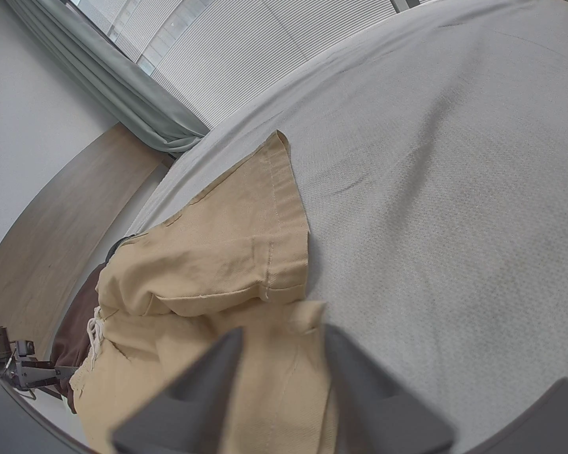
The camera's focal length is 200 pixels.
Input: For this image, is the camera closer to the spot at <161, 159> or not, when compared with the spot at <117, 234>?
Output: no
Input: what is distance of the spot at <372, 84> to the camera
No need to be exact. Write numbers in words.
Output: eight inches
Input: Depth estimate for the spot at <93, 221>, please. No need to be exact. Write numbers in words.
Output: thirty inches
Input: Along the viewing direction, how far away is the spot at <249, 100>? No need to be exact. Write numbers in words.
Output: forty-two inches
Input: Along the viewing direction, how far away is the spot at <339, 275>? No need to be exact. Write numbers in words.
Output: four inches
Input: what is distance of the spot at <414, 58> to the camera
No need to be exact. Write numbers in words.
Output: eight inches
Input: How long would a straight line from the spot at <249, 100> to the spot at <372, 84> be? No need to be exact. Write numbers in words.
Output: forty-two inches
